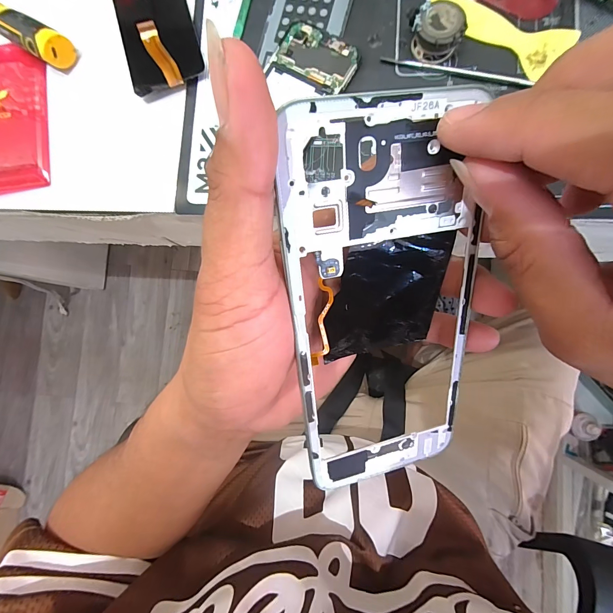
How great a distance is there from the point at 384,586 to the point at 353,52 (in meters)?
0.425

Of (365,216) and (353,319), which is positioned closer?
(365,216)

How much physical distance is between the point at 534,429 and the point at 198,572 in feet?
1.328

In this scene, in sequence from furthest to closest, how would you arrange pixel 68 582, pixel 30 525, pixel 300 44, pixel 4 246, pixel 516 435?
pixel 4 246
pixel 516 435
pixel 300 44
pixel 30 525
pixel 68 582

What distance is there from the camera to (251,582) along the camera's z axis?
19.2cm

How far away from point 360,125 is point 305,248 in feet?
0.134

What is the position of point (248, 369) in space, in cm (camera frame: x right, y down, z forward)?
(-2.0, 2.2, 11.0)

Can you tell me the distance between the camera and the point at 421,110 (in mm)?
101

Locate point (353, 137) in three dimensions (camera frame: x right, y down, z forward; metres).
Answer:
(0.014, -0.052, 0.100)

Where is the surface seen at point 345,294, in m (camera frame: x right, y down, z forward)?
(0.016, -0.005, 0.130)

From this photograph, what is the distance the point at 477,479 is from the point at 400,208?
417 mm

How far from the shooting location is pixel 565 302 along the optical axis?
97 millimetres

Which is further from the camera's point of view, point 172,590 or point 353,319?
point 172,590

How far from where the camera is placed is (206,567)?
23.0 centimetres

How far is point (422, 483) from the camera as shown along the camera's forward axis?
29.3cm

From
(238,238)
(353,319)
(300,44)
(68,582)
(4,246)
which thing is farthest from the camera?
(4,246)

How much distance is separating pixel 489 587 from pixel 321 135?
35.7cm

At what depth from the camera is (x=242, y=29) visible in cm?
30.0

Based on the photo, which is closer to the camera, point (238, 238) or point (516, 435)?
point (238, 238)

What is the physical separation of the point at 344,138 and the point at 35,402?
148.8 cm

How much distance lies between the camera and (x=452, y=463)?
0.412 metres

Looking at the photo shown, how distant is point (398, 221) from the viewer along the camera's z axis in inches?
4.50

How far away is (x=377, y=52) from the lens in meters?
0.284
